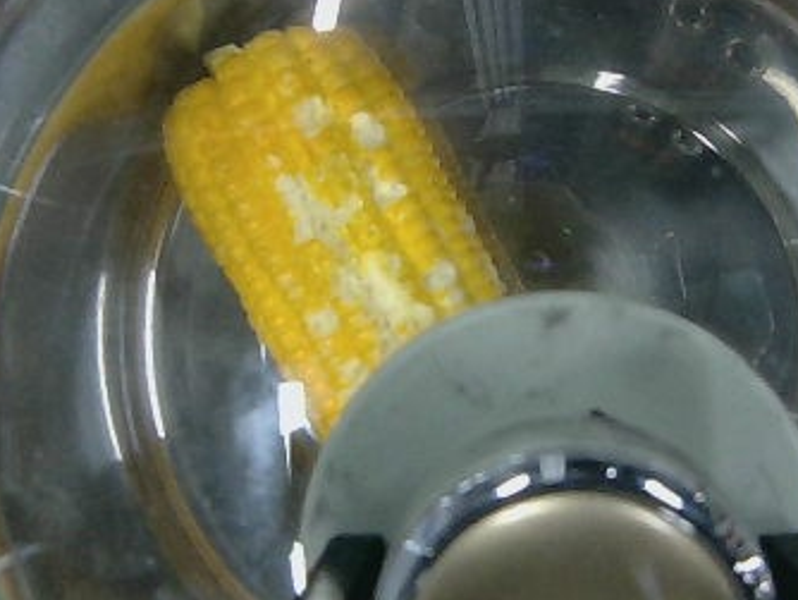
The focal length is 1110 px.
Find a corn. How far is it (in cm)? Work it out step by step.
Location: (326, 206)
Edges: (223, 269), (436, 149)
Apparent size = √((436 − 223)² + (269 − 149)²) = 244 px
Real size ≈ 4.9 cm
Distance from the camera = focal length × real size ÷ apparent size = 1110 × 4.9 ÷ 244 = 22.3 cm
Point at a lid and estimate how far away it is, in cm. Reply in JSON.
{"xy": [772, 44], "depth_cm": 24.7}
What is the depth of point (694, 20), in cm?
25.2
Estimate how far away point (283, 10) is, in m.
0.220
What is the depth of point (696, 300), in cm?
27.5
